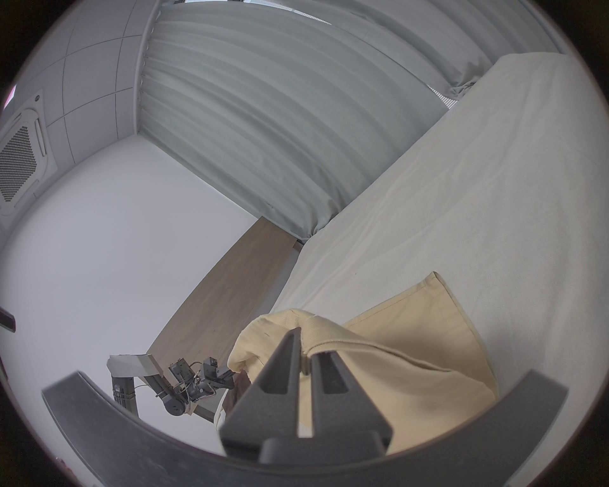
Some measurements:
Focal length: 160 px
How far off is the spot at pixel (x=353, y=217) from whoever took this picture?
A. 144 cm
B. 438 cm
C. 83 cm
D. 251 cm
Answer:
C
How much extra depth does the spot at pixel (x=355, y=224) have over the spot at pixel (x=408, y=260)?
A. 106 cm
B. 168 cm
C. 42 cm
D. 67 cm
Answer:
C
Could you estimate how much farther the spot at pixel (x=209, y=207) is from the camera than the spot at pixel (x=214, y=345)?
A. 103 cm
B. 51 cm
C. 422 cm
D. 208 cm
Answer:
B
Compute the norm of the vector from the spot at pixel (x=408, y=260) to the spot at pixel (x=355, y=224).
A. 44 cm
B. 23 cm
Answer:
A
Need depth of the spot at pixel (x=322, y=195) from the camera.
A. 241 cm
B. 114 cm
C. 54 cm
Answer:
B
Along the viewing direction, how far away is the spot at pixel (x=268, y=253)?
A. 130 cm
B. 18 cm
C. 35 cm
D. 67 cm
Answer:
A
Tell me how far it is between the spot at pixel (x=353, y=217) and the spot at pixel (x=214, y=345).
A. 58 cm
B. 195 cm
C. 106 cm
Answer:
C
